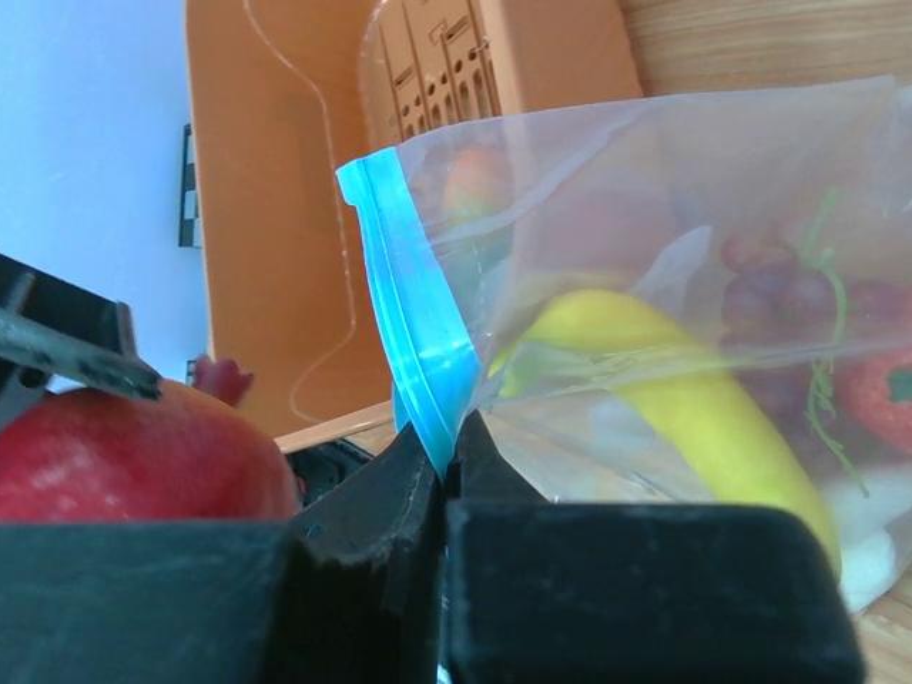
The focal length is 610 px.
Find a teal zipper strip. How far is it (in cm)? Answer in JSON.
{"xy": [421, 327], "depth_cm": 11.6}
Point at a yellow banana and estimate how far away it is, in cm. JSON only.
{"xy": [706, 438], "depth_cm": 22.9}
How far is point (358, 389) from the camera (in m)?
0.427
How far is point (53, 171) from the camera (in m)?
0.703
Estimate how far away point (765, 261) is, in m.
0.275
